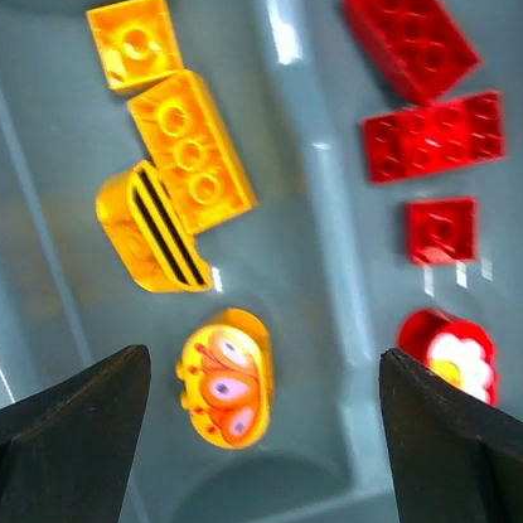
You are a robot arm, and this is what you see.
Q1. To line up with the teal plastic tray seen at [4, 129], should the gripper slide right or left?
A1. left

Q2. If we drive the gripper forward 10 cm, do the fingertips go past the point where they'd be even with the teal plastic tray seen at [4, 129]?
A2. yes

